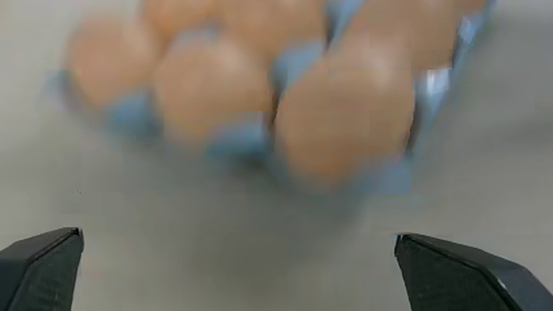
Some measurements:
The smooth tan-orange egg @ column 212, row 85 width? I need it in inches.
Looks like 1.5 in.

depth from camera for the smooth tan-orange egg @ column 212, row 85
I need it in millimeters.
The smooth tan-orange egg @ column 212, row 85 sits about 157 mm away.

